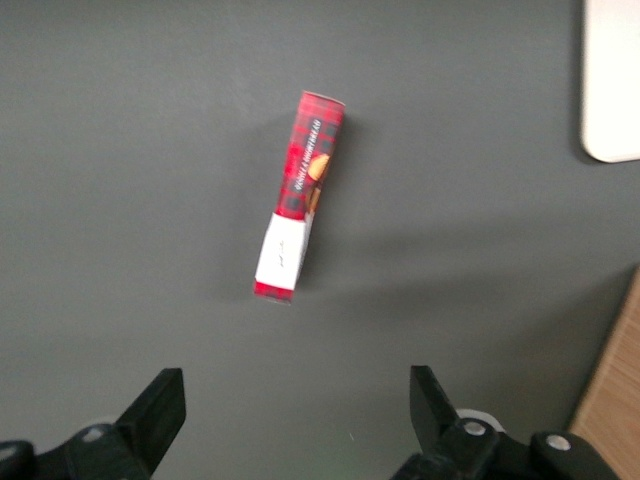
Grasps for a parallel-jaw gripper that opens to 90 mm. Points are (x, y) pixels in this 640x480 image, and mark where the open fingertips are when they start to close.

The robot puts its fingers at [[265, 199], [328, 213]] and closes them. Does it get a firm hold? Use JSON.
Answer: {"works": true}

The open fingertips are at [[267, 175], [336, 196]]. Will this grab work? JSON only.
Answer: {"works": true}

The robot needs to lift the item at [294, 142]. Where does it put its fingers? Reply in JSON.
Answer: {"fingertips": [[271, 192], [325, 207]]}

